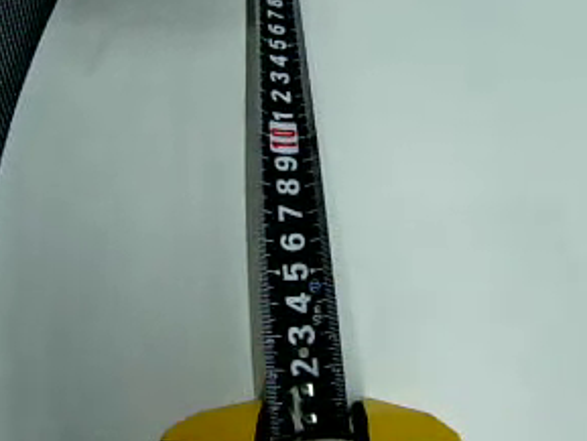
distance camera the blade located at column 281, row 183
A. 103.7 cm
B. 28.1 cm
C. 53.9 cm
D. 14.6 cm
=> D
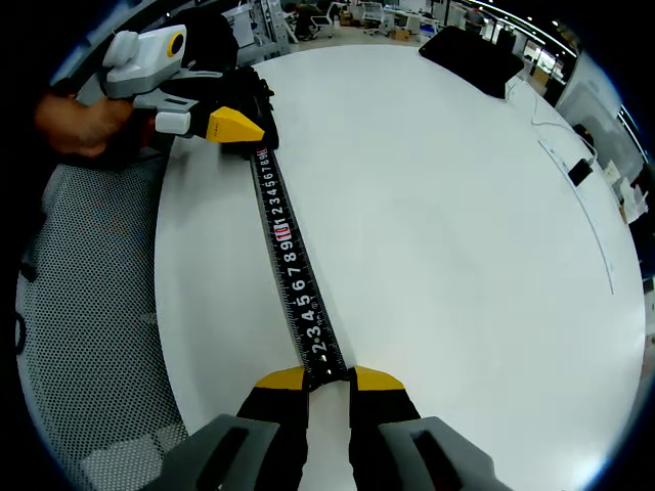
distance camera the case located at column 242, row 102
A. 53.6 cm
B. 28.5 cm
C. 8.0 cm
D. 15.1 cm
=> D
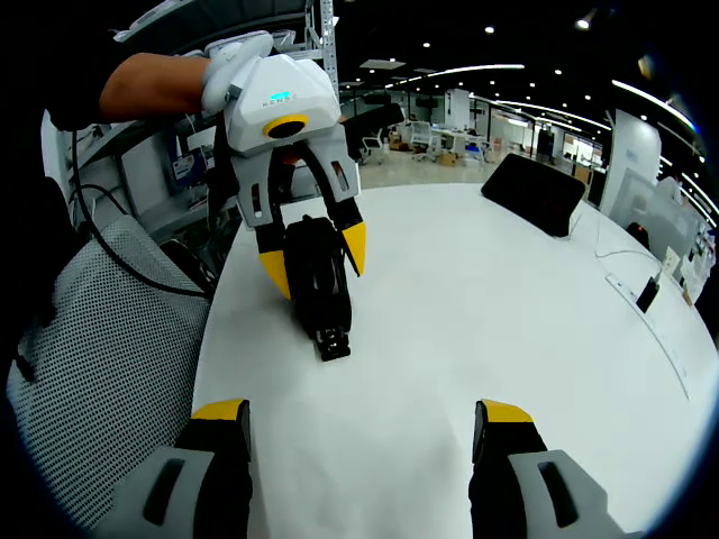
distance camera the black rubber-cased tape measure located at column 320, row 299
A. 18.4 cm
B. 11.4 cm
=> A
